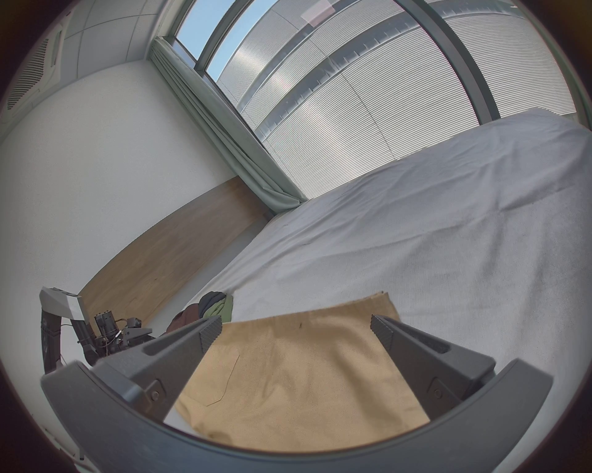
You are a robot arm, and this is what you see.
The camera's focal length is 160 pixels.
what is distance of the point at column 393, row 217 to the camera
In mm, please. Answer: 324
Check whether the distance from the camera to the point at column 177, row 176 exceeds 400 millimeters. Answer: Yes
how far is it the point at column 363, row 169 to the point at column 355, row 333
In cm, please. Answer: 97.6
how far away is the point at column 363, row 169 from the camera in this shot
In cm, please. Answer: 90.5
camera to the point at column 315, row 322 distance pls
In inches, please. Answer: 8.7
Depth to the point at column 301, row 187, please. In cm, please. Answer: 117.2
